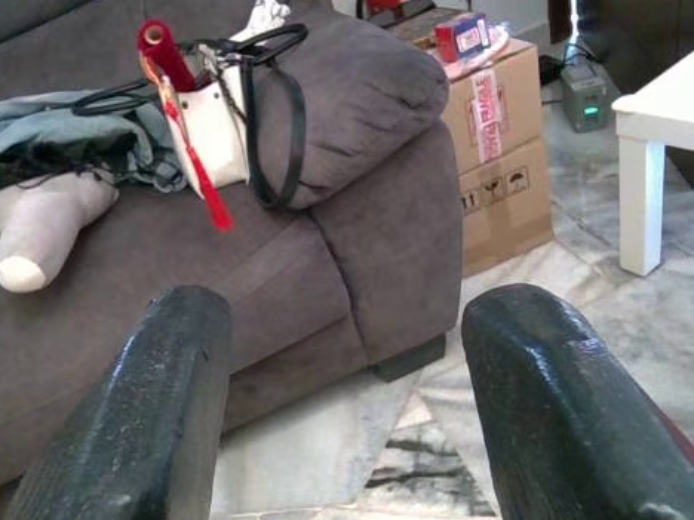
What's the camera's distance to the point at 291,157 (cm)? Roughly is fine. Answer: 77 cm
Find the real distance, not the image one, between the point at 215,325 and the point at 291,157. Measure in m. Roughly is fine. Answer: 0.69 m
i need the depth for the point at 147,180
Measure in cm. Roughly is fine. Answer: 94 cm
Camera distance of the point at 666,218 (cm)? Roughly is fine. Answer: 120 cm
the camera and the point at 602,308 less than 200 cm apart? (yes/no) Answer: yes
